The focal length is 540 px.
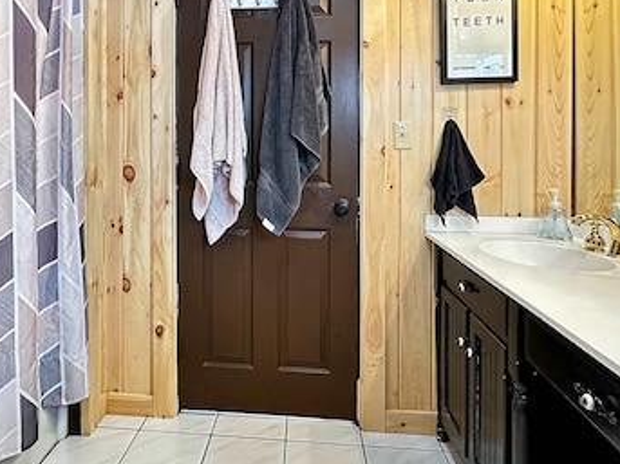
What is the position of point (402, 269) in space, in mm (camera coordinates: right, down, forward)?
(369, 148, 2363)

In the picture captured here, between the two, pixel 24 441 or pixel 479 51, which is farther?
pixel 479 51

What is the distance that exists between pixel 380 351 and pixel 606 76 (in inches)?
53.1

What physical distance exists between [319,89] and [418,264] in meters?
0.84

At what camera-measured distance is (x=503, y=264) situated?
1766 mm

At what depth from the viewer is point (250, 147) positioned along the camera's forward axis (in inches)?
89.9

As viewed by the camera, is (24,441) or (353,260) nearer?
(24,441)

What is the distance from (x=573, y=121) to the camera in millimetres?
2280

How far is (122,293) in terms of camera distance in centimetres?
235

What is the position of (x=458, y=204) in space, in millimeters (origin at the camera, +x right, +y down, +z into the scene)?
(576, -119, 2269)

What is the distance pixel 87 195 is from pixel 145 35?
2.43 feet

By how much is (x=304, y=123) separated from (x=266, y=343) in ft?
3.17

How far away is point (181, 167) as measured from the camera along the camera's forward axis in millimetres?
2308

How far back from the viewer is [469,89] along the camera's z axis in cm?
227

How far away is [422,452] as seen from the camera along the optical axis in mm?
2281

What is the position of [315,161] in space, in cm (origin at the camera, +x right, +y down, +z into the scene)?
(1, -29, 220)

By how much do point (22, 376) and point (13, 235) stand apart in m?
0.46

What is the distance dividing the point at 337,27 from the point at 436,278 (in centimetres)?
112

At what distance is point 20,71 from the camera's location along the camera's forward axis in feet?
4.97

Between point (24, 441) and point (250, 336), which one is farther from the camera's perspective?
point (250, 336)

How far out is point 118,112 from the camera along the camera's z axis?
2.24 m
